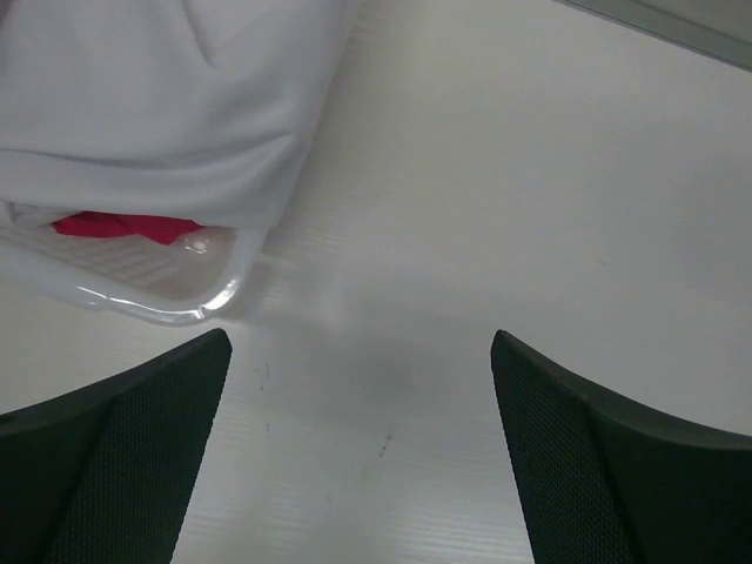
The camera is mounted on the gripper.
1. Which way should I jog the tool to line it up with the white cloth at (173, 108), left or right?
Hmm, left.
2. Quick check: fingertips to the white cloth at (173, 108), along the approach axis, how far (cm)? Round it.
The white cloth at (173, 108) is 13 centimeters ahead.
